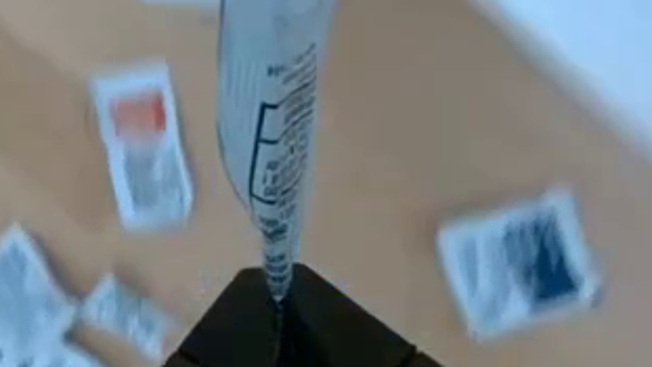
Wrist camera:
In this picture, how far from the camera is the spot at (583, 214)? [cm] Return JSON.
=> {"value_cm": 27.0}
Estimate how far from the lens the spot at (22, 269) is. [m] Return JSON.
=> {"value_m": 0.268}
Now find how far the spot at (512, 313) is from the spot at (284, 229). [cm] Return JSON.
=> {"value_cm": 20.0}
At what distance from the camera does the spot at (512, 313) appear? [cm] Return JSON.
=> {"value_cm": 28.2}
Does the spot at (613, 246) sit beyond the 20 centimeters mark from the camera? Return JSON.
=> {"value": true}
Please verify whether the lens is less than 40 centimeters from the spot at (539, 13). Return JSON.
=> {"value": true}
